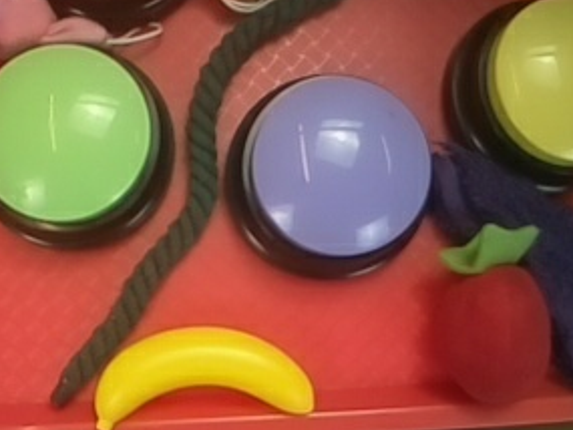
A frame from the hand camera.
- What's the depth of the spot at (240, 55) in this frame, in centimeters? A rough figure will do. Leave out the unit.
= 29
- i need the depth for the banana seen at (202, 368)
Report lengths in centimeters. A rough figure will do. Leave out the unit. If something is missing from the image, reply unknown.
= 26
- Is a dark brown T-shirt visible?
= no
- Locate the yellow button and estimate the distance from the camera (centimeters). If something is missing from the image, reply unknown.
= (569, 81), 28cm
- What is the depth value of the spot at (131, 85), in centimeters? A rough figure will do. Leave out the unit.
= 26
